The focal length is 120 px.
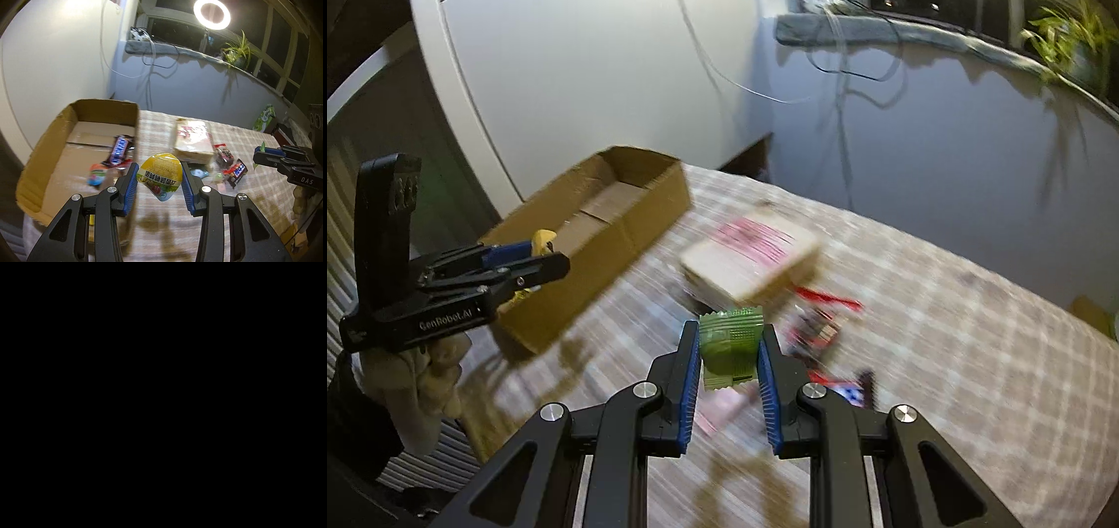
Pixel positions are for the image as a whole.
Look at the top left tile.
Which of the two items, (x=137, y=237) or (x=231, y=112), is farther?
(x=231, y=112)

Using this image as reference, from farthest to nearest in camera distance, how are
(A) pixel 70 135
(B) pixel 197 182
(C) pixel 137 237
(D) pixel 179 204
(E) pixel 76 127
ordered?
(E) pixel 76 127
(A) pixel 70 135
(D) pixel 179 204
(C) pixel 137 237
(B) pixel 197 182

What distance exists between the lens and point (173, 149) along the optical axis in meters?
0.225

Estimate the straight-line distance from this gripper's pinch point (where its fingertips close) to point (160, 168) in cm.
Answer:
2.7

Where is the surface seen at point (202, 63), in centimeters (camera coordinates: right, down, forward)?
(24.6, -40.0, 59.2)

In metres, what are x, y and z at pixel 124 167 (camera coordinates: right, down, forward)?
(-0.050, 0.048, 0.170)

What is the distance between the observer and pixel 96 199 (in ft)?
0.218

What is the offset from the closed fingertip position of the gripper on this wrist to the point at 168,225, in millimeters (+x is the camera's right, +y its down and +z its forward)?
(14, 98, 15)

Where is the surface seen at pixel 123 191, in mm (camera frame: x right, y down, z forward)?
(-24, 39, 75)

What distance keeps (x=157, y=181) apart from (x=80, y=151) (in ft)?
0.614

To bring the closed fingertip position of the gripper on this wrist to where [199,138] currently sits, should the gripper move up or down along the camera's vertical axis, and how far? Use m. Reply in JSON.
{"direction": "up", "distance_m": 0.026}

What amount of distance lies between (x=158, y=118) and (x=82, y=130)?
0.199 metres

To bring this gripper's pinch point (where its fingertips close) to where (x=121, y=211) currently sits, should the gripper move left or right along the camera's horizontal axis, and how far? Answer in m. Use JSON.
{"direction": "left", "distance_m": 0.023}

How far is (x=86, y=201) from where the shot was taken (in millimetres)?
63

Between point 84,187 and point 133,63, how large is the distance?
64.8cm

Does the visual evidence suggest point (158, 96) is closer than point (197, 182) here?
No

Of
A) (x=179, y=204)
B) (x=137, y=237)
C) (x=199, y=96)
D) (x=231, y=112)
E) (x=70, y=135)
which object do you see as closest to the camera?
(x=137, y=237)

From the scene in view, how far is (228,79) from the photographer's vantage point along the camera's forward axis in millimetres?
638

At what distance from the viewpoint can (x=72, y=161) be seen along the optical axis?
0.189m

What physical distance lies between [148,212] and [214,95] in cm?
76.7

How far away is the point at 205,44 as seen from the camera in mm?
658

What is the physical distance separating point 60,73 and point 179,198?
0.367m

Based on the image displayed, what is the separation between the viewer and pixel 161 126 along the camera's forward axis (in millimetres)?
315

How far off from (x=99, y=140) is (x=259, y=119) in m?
1.105

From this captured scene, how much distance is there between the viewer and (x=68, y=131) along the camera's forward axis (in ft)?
0.734

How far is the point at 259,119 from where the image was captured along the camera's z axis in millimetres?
780

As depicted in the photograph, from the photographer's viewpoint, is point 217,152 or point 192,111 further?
point 192,111
